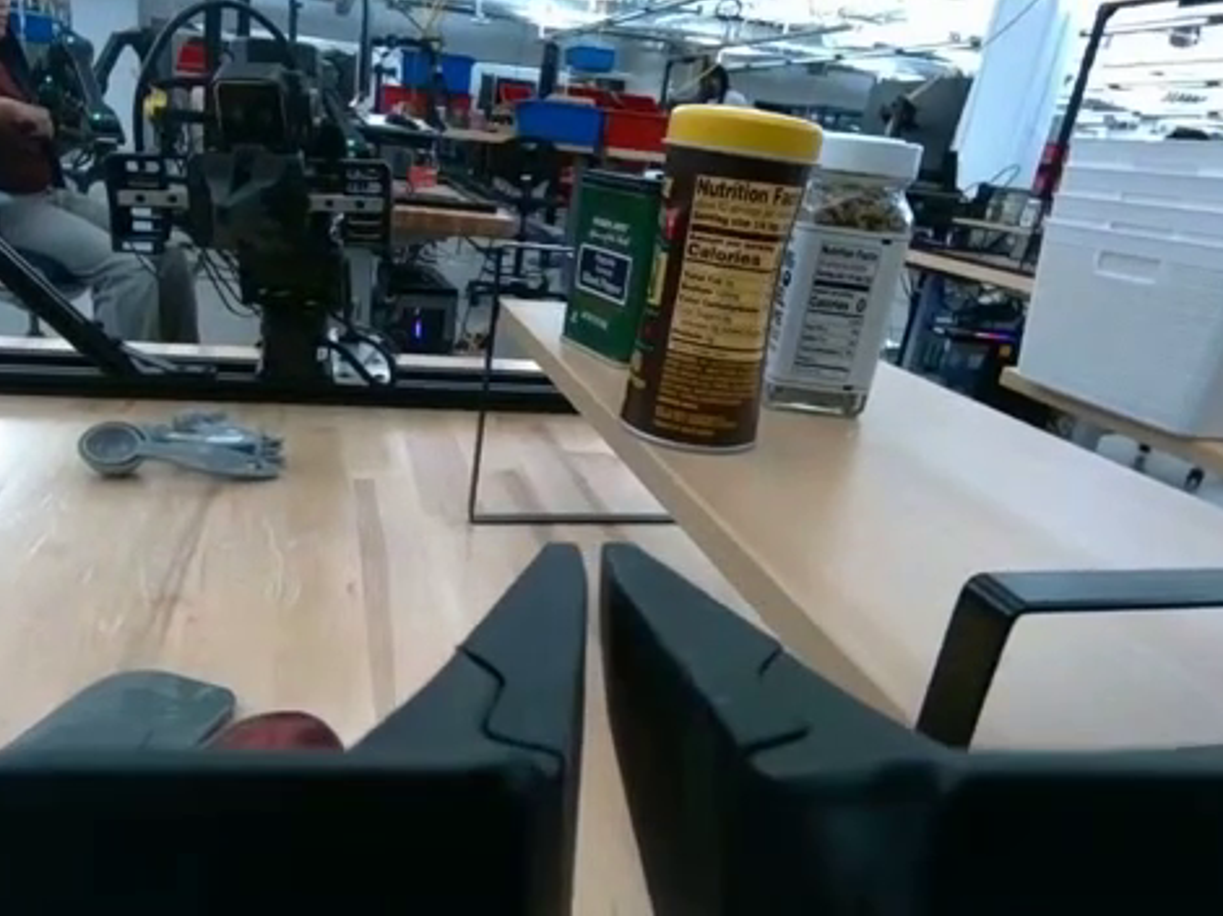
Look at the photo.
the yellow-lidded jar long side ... 10.4 cm
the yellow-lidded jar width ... 3.9 cm
